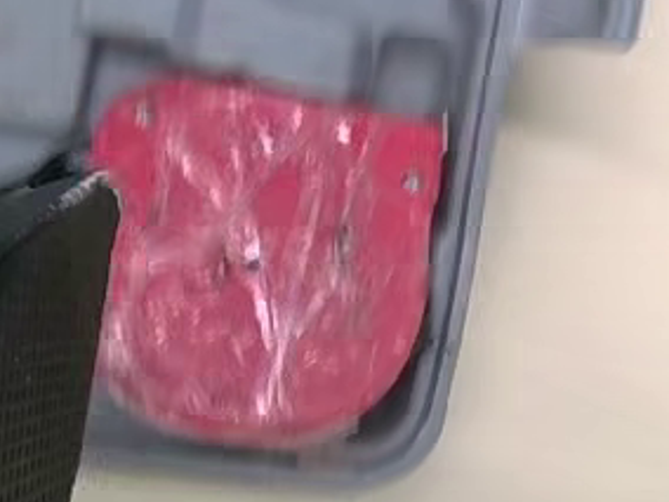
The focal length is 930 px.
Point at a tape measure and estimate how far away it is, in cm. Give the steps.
Position in the image: (260, 291)
Edge pixels: (230, 442), (275, 93)
Apparent span = sqrt((275 - 230)^2 + (442 - 93)^2) = 352 px
Real span: about 5.6 cm
Depth = focal length * real span / apparent span = 930 * 5.6 / 352 = 14.8 cm
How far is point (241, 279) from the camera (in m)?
0.148
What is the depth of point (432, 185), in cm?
15.7
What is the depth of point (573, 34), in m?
0.150
